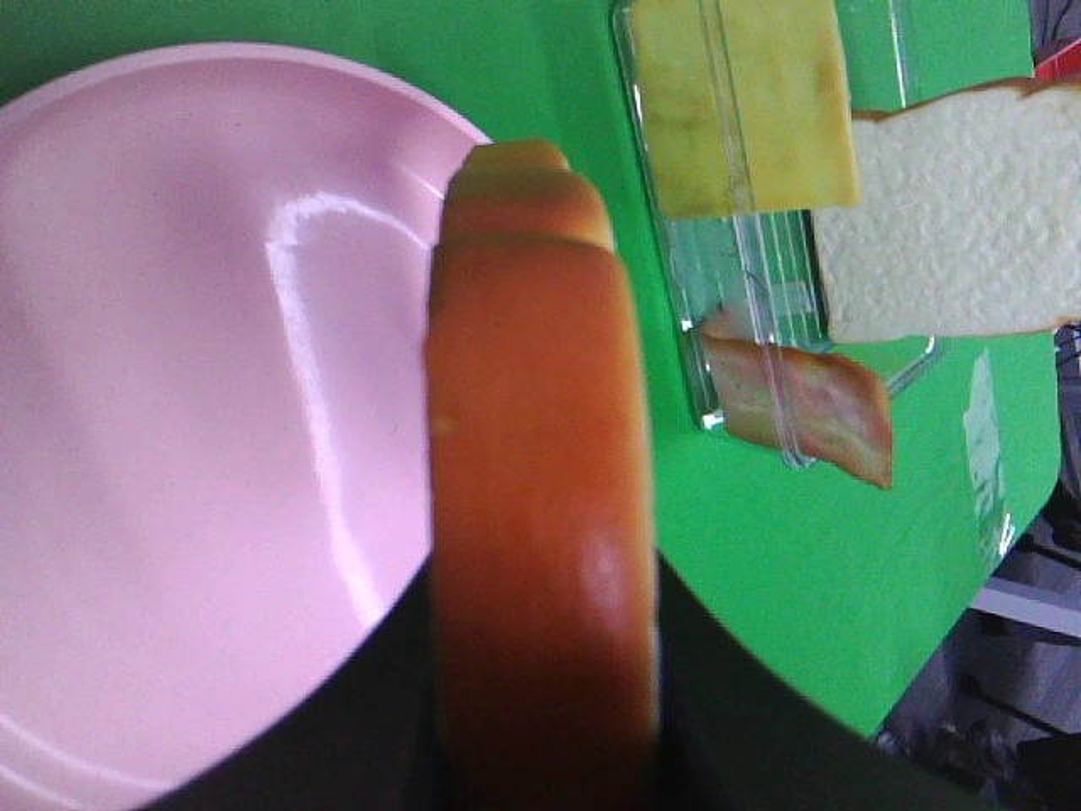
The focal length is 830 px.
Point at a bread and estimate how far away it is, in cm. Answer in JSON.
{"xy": [543, 472], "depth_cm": 6.5}
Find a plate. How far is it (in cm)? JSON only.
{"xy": [220, 210], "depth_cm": 21.5}
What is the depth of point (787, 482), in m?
0.404
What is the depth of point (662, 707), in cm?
7.4
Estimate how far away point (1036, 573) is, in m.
2.512
